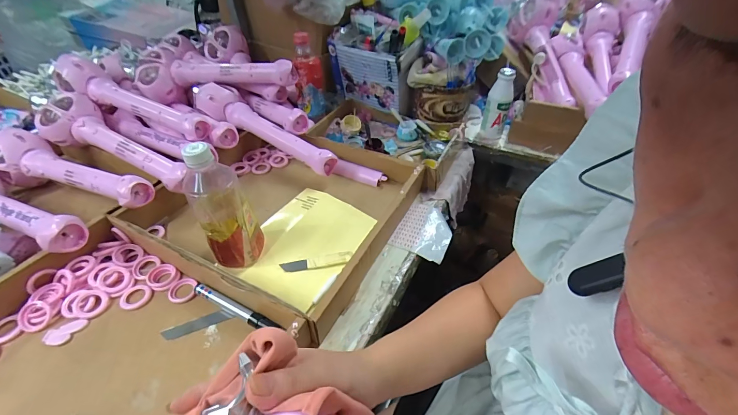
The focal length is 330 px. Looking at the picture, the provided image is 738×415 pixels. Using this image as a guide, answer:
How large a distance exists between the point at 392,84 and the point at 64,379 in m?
0.699

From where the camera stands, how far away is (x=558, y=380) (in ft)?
0.739

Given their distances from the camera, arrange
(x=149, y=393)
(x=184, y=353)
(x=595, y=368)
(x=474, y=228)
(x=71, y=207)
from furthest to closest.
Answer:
1. (x=474, y=228)
2. (x=71, y=207)
3. (x=184, y=353)
4. (x=149, y=393)
5. (x=595, y=368)

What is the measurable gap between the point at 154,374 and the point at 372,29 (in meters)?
0.736

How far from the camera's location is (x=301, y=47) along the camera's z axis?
0.656m

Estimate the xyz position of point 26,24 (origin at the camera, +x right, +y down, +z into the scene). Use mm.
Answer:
(-1366, -731, 1307)

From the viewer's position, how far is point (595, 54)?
0.752 metres

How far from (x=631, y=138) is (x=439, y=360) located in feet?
0.794

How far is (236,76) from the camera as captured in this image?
665mm

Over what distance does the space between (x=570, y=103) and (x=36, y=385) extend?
91.7 cm

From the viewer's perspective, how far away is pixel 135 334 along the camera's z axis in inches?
16.16

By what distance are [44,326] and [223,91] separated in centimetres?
46.7

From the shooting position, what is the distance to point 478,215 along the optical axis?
0.989 metres

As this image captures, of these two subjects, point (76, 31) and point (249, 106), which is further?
point (76, 31)

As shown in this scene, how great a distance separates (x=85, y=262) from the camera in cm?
46.5

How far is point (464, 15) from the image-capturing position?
737 millimetres

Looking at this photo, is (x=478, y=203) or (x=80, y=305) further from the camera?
(x=478, y=203)

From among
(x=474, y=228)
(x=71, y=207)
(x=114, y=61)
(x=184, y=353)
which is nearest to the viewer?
(x=184, y=353)

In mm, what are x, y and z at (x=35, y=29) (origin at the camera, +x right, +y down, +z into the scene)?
(-1306, -697, 1287)

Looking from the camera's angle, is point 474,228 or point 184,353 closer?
point 184,353

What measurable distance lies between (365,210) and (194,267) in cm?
26.7

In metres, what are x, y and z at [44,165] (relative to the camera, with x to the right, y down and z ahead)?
(-0.537, -0.069, 0.542)

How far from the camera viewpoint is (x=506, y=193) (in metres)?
0.921
